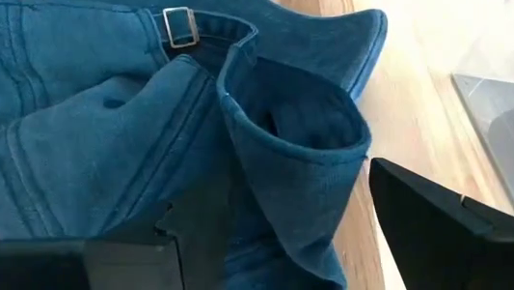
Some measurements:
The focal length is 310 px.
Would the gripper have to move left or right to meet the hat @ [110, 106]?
Left.
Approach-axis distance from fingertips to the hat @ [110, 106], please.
1.1 in.
